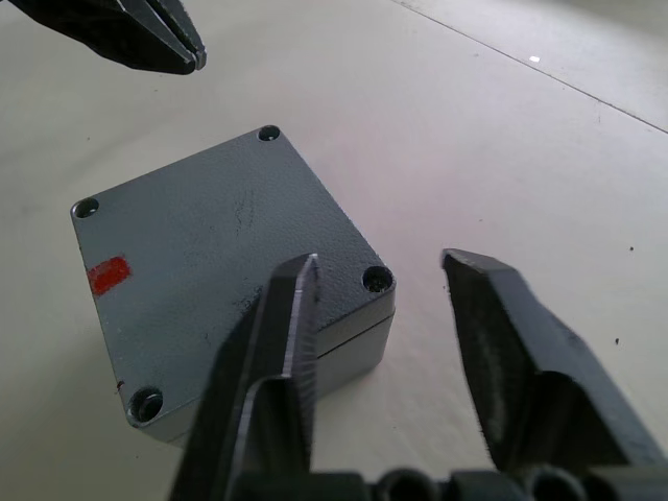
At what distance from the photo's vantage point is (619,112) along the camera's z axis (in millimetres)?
221

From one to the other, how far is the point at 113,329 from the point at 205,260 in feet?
0.095

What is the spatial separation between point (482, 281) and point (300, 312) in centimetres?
3.6

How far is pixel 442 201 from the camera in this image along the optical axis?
189 mm

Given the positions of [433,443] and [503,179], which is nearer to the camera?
[433,443]

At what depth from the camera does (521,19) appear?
281 mm

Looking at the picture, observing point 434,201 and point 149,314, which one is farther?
point 434,201

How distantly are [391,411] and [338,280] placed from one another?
0.061 metres

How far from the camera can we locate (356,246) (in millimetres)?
115

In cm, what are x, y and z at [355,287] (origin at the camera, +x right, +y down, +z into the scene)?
(0.5, 1.1, 10.7)

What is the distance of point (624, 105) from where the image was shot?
223 millimetres

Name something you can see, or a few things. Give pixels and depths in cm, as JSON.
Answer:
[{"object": "lid", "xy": [209, 261], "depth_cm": 11.5}]

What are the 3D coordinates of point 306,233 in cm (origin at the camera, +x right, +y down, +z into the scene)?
(-0.8, -0.4, 11.9)

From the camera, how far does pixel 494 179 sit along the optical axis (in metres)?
0.197

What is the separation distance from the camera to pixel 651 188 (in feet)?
0.619

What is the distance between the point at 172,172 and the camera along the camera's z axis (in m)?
0.135

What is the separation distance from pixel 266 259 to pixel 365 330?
34mm
